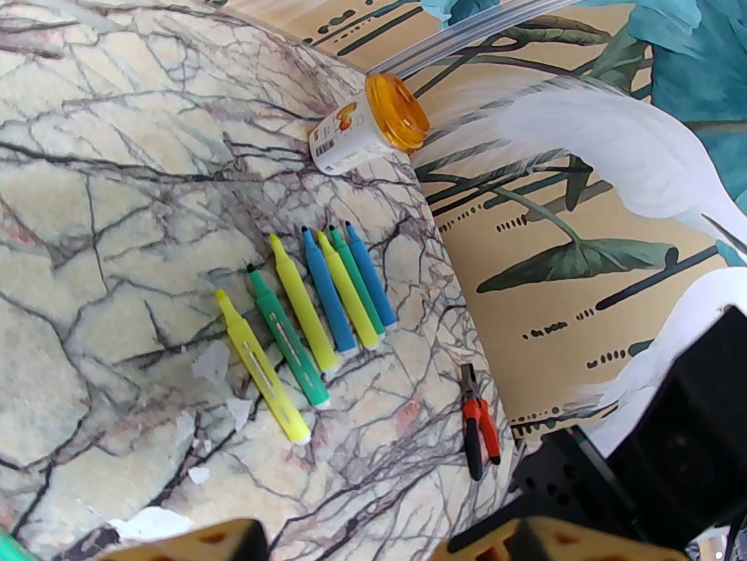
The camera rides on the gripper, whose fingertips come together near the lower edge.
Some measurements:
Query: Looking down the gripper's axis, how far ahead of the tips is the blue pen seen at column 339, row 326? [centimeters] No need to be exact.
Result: Estimated 29 cm.
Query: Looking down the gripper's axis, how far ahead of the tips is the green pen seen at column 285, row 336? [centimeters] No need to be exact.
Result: Estimated 23 cm.
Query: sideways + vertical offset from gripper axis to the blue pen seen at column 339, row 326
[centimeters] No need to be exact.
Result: In the end effector's frame, pointing the fingers straight at the blue pen seen at column 339, row 326 calls for a shift of 3 cm to the left and 10 cm down.
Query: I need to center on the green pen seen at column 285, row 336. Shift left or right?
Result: Pretty sure it's left.
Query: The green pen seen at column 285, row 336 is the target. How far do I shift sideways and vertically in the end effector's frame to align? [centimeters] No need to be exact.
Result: Shift 6 cm to the left and 8 cm down.
